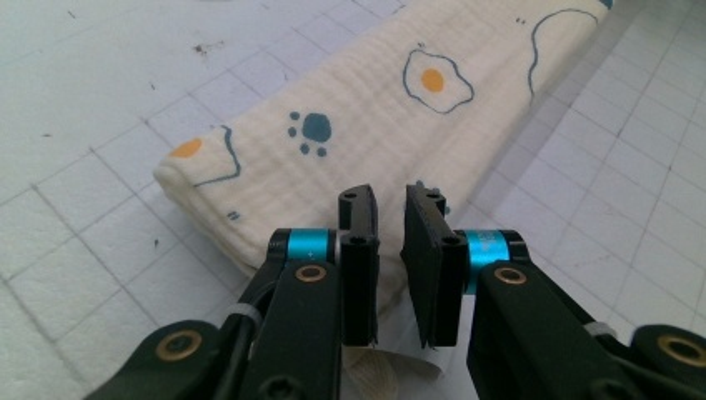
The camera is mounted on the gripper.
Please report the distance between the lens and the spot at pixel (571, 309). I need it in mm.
63 millimetres
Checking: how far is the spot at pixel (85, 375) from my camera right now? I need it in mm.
92 millimetres
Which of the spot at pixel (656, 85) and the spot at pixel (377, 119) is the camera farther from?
the spot at pixel (656, 85)
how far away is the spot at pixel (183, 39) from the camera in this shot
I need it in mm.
156 millimetres
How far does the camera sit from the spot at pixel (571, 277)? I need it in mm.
125 millimetres
